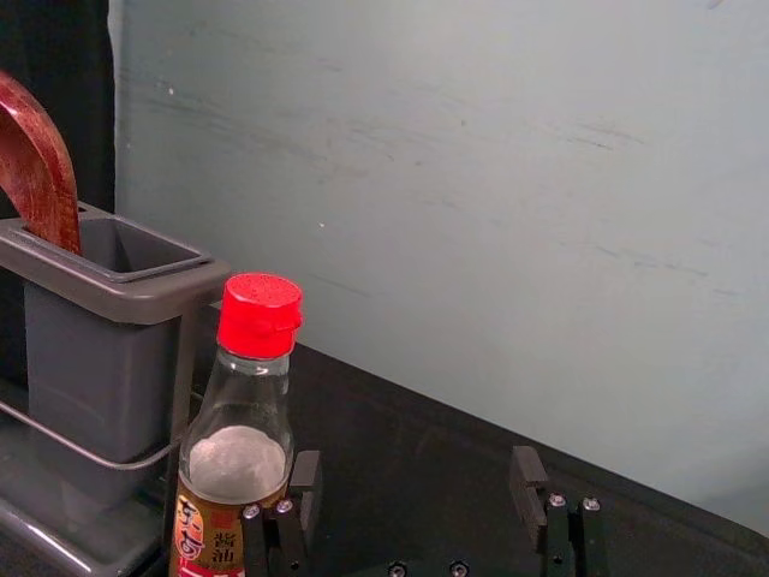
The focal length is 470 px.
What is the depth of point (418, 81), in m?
0.664
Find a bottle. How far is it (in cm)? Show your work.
Position in the image: (236, 457)
Opposite edges: (192, 422), (290, 432)
Span in pixels = √((290 - 192)² + (432 - 422)²) = 99 px
True span ≈ 4.0 cm
Depth = focal length · true span / span in pixels = 470 · 4.0 / 99 = 19.0 cm
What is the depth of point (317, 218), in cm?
77.4
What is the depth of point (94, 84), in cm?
78.6
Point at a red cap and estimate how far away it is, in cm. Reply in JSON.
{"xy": [260, 323], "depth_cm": 16.6}
